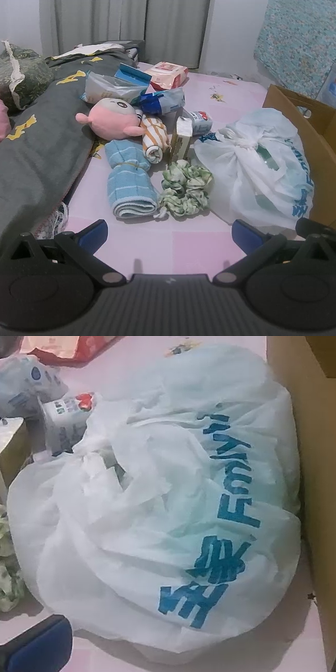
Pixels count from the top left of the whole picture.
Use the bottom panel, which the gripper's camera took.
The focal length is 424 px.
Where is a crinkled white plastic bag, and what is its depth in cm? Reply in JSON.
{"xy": [165, 514], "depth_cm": 20.3}
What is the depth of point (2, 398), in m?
0.344
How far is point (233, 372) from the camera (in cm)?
26.8
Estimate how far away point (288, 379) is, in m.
0.303
